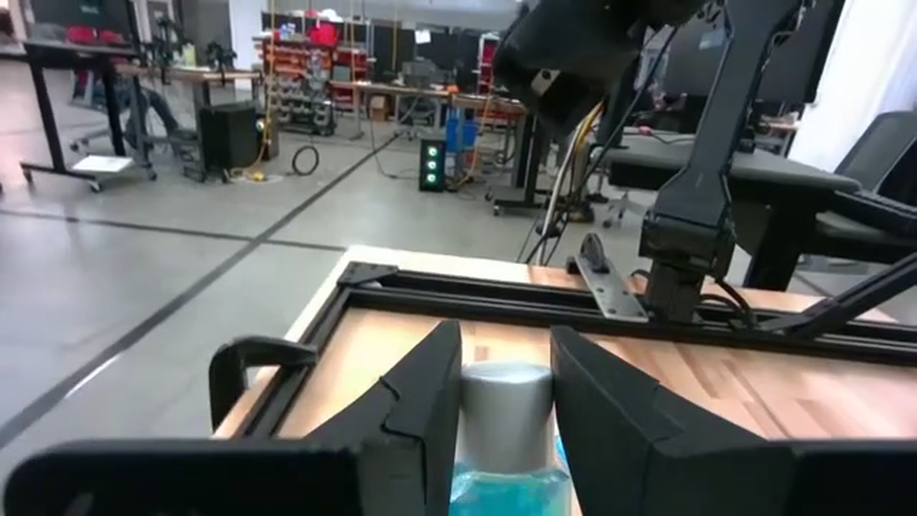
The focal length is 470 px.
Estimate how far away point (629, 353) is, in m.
0.482
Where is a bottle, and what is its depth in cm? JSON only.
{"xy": [510, 482], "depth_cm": 9.6}
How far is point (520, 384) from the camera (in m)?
0.094
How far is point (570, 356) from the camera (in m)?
0.087
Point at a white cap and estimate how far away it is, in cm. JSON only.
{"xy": [507, 400], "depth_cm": 9.5}
